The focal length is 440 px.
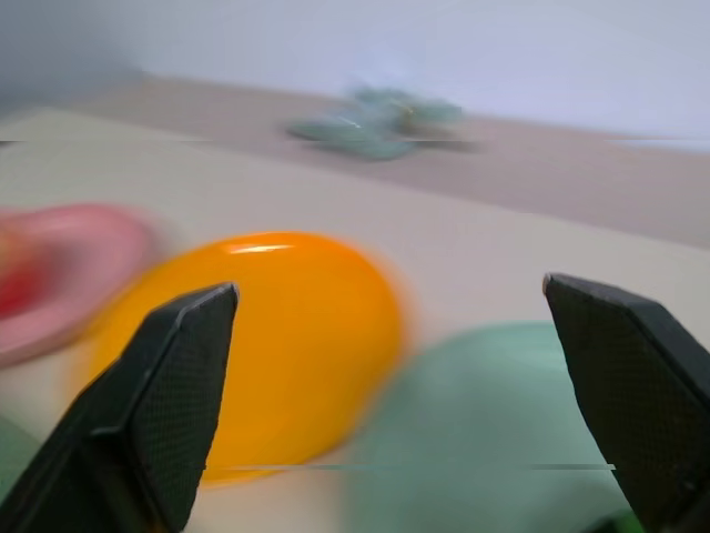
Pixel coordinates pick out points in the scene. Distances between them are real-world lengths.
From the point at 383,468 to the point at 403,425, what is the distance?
0.02m

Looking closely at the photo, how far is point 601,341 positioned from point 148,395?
0.07 m

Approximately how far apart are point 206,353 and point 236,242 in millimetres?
277

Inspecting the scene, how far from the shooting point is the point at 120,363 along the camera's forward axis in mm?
63

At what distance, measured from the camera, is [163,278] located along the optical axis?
1.043 ft

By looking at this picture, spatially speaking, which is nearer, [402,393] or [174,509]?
[174,509]

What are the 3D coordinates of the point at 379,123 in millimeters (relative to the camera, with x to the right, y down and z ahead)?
(36, -169, 522)

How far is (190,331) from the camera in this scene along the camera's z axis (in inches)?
2.87

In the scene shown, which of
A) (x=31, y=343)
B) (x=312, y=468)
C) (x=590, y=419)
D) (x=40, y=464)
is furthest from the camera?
(x=31, y=343)

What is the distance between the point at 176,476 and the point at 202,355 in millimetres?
20

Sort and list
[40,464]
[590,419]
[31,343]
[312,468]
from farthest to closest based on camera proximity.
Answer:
[31,343] → [312,468] → [590,419] → [40,464]

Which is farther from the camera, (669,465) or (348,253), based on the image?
(348,253)

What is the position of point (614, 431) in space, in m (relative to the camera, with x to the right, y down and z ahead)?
(0.046, 0.029, 0.075)

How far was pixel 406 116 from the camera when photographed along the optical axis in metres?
0.55

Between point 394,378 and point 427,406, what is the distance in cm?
2.4

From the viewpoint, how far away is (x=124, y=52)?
2.655 ft

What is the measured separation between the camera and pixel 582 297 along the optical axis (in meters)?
0.08

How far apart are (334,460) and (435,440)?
0.05 m

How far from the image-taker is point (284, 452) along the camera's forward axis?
214 millimetres

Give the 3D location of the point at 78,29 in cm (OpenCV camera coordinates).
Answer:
(-51.3, -44.6, 81.8)

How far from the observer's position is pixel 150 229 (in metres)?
0.37

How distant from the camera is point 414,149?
496 mm

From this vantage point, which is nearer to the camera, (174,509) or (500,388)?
(174,509)
